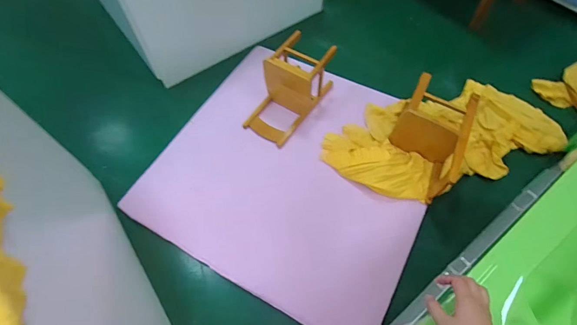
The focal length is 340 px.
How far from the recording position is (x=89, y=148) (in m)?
2.252

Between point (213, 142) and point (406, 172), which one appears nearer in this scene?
point (406, 172)

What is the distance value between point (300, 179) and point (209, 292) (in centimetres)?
62.1

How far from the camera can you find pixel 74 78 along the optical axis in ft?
7.203

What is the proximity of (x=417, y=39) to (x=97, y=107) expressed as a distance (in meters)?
2.120

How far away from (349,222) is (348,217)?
19 millimetres

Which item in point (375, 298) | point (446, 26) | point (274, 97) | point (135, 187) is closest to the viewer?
point (375, 298)

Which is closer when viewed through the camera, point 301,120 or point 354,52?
point 301,120

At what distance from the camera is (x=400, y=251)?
1390mm

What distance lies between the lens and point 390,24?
2.285 m

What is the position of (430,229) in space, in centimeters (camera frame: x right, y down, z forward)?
(66.5, 31.5, 158.8)

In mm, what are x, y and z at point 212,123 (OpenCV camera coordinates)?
(-411, -213, 1837)

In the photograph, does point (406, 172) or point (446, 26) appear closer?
point (406, 172)

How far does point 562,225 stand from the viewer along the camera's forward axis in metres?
0.675

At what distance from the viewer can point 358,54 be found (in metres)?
2.306

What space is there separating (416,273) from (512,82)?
50.58 inches

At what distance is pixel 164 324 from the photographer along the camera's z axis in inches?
55.74

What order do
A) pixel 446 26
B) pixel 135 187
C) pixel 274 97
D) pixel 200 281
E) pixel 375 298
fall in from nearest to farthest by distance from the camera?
pixel 375 298, pixel 200 281, pixel 135 187, pixel 274 97, pixel 446 26

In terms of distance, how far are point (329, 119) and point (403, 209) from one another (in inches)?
24.13

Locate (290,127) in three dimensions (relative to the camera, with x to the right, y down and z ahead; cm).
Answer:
(1.0, -18.3, 175.4)

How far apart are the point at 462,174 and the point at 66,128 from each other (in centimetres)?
236.5

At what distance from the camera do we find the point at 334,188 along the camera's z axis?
139.7 centimetres

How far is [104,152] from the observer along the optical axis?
7.468ft
